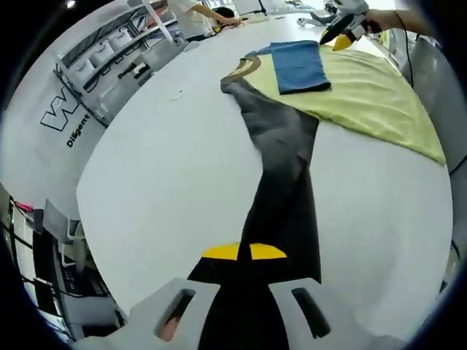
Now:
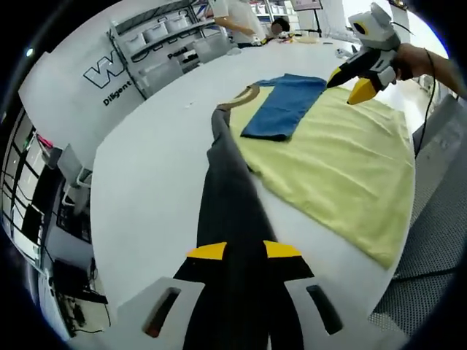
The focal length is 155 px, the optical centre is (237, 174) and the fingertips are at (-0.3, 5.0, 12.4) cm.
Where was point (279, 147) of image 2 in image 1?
[328, 95]
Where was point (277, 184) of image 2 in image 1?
[358, 124]
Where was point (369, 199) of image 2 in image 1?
[410, 121]
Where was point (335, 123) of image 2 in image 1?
[348, 72]
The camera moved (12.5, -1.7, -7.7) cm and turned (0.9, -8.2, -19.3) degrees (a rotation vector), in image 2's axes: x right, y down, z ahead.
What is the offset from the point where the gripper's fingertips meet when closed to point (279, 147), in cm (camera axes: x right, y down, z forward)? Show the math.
Match in image 1: (328, 95)
Lens distortion: too large to triangulate
Depth ≈ 23.0 cm
Right of the camera ≈ 6.4 cm
Down from the camera ≈ -4.2 cm
From the fingertips = (right, down, depth) − fingertips = (6.4, -4.2, 23.0) − (-0.3, 5.0, 12.4) = (6.7, -9.2, 10.6) cm
If I closed now, would that point be between the fingertips? no
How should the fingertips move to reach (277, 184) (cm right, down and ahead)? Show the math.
Match in image 1: (358, 124)
Lens distortion: too large to triangulate
Depth ≈ 19.2 cm
Right of the camera ≈ 5.1 cm
Down from the camera ≈ 1.3 cm
From the fingertips = (right, down, depth) − fingertips = (5.1, 1.3, 19.2) − (-0.3, 5.0, 12.4) = (5.4, -3.7, 6.8) cm
If I closed now, would that point be between the fingertips? no
